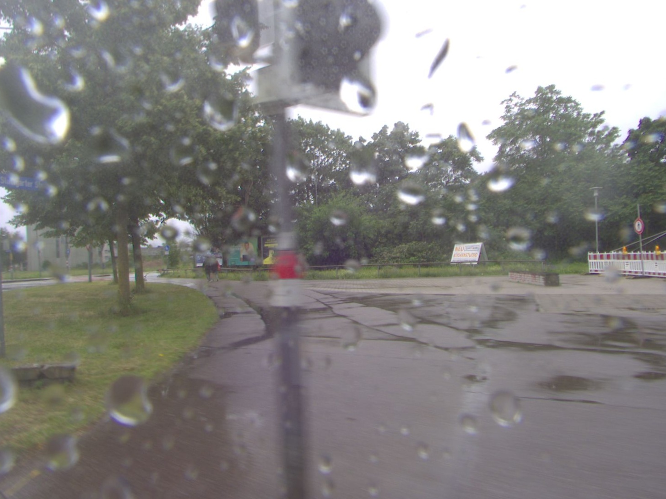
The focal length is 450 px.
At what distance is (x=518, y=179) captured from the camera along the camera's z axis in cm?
4258

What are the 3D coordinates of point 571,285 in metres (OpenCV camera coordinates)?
(9.07, 1.33, 17.33)

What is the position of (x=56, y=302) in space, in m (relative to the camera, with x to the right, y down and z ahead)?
(-10.37, 1.90, 16.48)

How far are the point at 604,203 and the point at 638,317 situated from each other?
31.9 m

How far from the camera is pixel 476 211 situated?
38695 mm

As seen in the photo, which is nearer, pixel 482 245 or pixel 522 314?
pixel 522 314

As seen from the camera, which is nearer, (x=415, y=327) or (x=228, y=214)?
(x=415, y=327)

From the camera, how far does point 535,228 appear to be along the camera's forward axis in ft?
126

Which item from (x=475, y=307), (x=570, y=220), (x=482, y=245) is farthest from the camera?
(x=570, y=220)

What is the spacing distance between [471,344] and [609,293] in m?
8.66

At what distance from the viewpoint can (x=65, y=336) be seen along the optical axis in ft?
28.5

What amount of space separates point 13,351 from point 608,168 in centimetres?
4256

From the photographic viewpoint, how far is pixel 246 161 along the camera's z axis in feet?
35.5

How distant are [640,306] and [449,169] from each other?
117 feet

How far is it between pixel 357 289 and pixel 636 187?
28.9 meters

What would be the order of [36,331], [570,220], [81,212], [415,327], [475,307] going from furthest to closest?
[570,220] > [81,212] > [475,307] > [36,331] > [415,327]

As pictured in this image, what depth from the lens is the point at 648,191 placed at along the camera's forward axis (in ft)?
114

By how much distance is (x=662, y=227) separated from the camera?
37.7 m

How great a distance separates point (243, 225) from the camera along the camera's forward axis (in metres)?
42.6

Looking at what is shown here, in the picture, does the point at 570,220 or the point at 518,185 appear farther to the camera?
the point at 518,185

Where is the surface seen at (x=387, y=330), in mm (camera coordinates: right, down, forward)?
(1008, 1461, 8392)

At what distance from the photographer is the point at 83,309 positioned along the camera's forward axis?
14.1 metres

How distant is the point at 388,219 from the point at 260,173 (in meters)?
13.3
